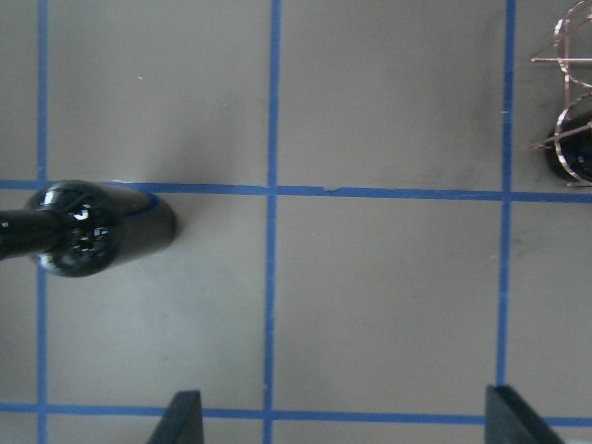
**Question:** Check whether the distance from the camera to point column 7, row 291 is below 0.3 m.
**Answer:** no

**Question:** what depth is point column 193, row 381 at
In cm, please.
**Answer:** About 49.4 cm.

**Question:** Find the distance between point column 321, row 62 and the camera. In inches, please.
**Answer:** Point column 321, row 62 sits about 18.9 in away.

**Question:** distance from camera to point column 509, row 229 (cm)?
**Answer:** Looks like 47.9 cm.

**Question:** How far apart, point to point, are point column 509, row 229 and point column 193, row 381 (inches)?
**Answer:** 14.5 in or so.

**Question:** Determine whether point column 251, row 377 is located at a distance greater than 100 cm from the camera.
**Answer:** no

